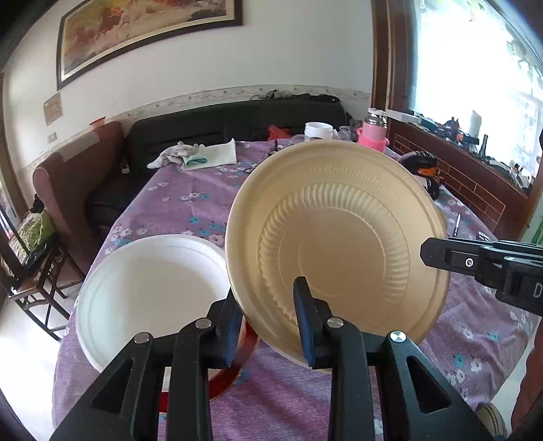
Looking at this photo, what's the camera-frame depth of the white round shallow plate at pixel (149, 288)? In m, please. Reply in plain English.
The white round shallow plate at pixel (149, 288) is at a depth of 0.163 m.
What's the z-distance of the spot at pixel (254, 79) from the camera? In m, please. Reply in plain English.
The spot at pixel (254, 79) sits 1.407 m from the camera.
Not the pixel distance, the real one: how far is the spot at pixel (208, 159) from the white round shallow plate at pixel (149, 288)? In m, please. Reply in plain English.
The real-world distance between the spot at pixel (208, 159) and the white round shallow plate at pixel (149, 288) is approximately 0.537 m.
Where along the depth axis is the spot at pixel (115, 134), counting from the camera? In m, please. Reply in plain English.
The image puts the spot at pixel (115, 134) at a depth of 1.255 m.
